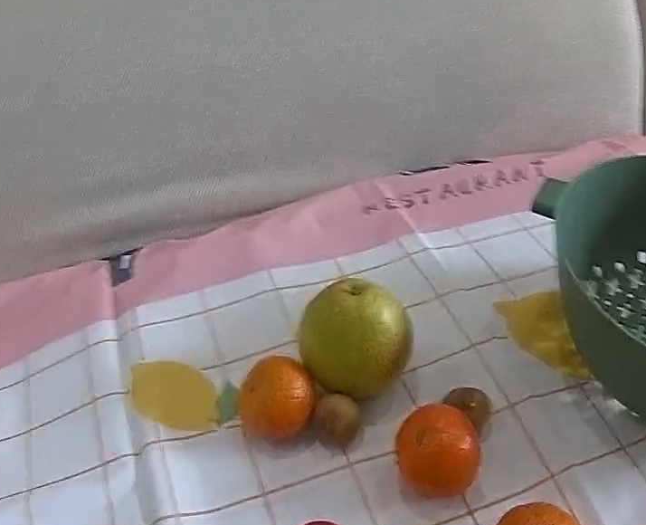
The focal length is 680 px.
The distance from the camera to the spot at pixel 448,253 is 47.4 centimetres.
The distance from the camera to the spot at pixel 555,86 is 60.7 centimetres.
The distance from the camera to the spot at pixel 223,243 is 49.7 centimetres.
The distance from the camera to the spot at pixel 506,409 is 36.2 centimetres.
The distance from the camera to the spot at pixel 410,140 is 58.7 centimetres.
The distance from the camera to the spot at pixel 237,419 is 37.6 centimetres.
